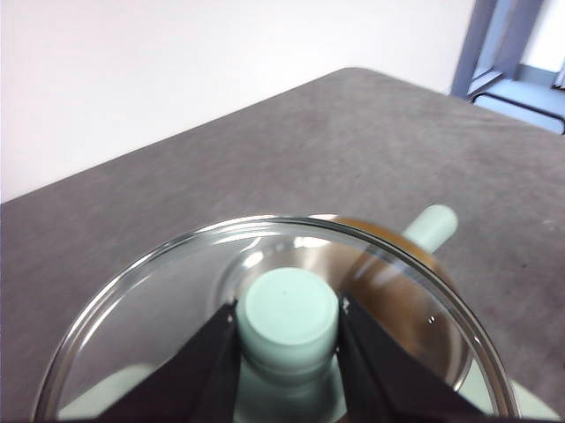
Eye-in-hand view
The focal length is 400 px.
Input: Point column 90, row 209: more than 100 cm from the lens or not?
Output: No.
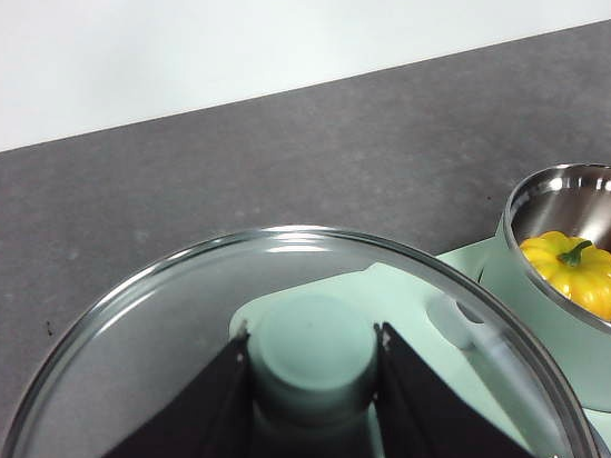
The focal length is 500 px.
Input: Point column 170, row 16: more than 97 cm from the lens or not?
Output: No.
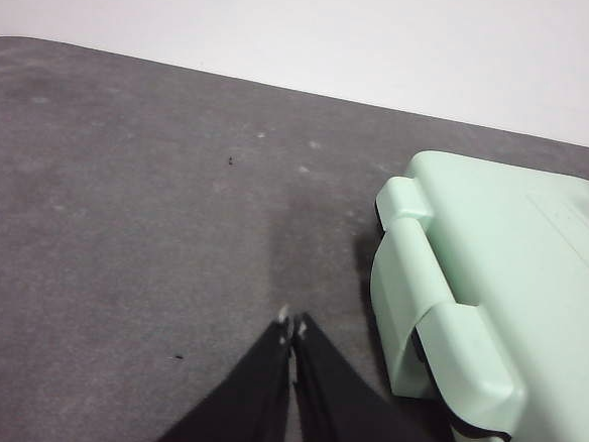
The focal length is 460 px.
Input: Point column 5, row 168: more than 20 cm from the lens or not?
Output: Yes.
